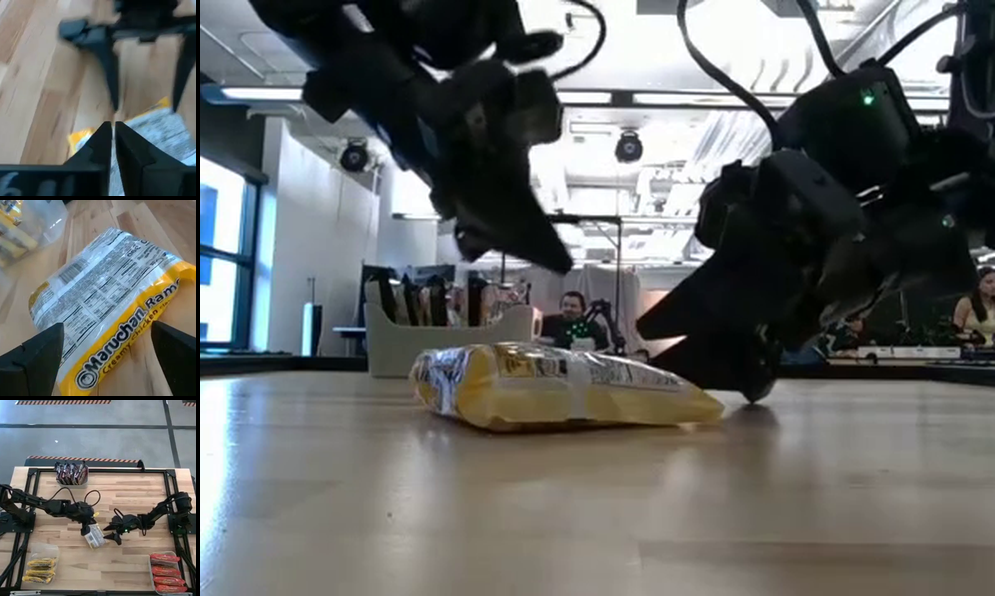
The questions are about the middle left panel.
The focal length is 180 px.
Estimate the gripper-frame move that brings the fingertips to the packet at (105, 303).
Answer: Left: 0.0 cm, up: 0.7 cm and forward: 2.2 cm
